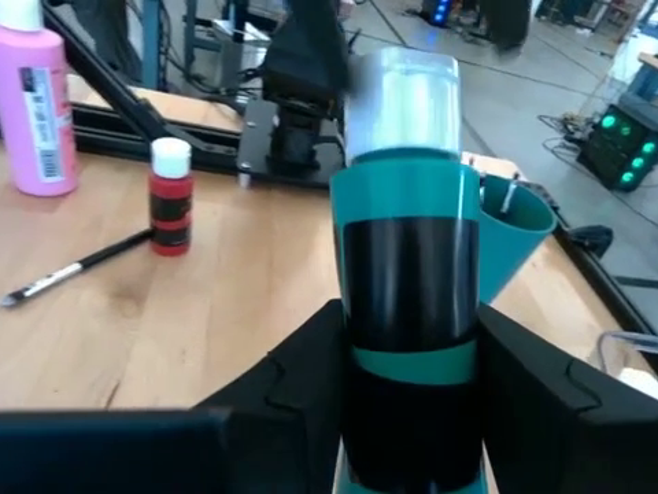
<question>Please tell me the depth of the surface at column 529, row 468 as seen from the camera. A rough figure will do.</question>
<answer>0.07 meters.</answer>
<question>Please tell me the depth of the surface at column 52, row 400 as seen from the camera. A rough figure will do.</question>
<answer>0.29 meters.</answer>
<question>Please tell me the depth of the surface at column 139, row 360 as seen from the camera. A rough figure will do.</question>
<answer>0.32 meters.</answer>
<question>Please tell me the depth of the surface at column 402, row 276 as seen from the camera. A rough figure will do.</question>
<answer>0.09 meters.</answer>
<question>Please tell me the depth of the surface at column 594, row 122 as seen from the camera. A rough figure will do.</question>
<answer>3.25 meters.</answer>
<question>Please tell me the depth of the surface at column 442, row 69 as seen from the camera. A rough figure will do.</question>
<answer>0.09 meters.</answer>
